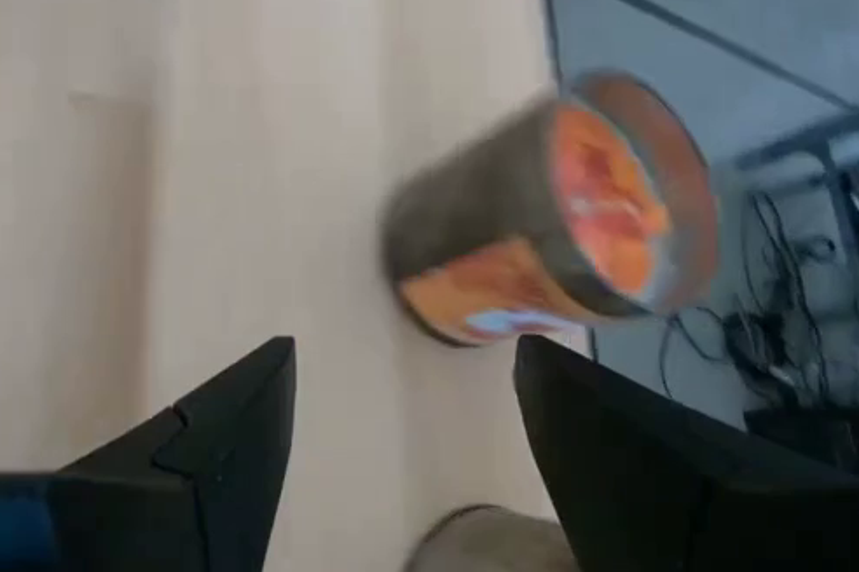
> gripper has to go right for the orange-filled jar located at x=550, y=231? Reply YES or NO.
YES
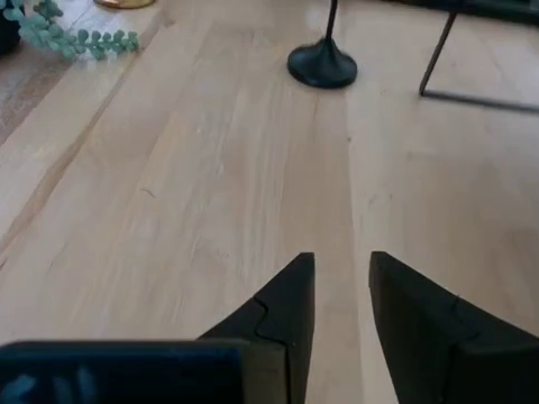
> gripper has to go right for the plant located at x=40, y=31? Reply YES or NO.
NO
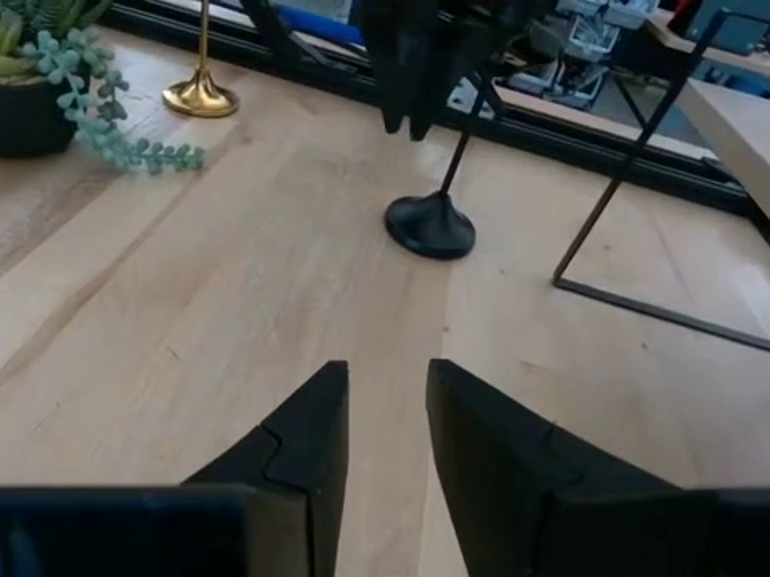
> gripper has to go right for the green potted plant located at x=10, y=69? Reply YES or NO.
NO
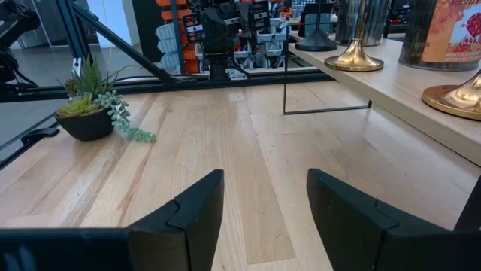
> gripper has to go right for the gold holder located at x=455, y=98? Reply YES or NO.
YES
